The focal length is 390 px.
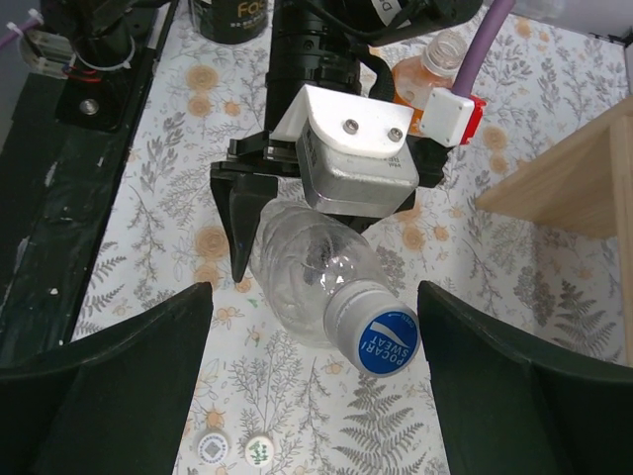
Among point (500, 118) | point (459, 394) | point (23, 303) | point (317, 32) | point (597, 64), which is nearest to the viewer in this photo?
point (459, 394)

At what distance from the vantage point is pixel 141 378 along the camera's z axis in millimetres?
91

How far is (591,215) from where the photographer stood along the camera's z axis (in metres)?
0.471

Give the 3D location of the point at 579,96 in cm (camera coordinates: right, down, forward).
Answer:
(41.2, -22.8, 60.3)

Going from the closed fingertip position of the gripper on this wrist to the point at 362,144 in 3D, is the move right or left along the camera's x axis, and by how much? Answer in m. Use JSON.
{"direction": "right", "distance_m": 0.018}

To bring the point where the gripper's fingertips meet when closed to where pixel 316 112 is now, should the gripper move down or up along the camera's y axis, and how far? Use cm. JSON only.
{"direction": "up", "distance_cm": 6.8}

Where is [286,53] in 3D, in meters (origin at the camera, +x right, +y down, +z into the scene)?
(-0.017, -0.106, 0.219)

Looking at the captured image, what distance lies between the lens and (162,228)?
0.428m

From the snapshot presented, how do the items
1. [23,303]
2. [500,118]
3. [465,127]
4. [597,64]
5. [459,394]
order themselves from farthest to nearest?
[597,64], [500,118], [23,303], [465,127], [459,394]

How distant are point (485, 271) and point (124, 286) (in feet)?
1.382

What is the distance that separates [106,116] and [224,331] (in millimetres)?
284

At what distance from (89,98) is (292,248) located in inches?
15.86

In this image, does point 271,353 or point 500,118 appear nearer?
point 271,353

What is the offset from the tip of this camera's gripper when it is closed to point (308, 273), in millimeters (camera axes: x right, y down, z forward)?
(-3, -5, 26)

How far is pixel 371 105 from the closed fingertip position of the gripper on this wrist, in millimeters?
79

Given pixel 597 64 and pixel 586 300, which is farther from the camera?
pixel 597 64

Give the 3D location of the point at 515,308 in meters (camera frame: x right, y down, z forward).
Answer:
(0.248, 0.083, 0.481)

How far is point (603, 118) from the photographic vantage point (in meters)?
0.326

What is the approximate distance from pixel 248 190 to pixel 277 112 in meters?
0.066

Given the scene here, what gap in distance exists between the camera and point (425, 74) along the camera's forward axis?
0.997ft

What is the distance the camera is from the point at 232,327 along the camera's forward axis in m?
0.413

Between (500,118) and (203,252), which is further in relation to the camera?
(500,118)

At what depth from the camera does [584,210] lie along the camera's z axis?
0.464m

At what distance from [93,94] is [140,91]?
5.2 centimetres

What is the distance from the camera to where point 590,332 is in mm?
492

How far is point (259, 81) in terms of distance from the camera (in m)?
0.502

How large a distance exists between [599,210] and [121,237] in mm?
550
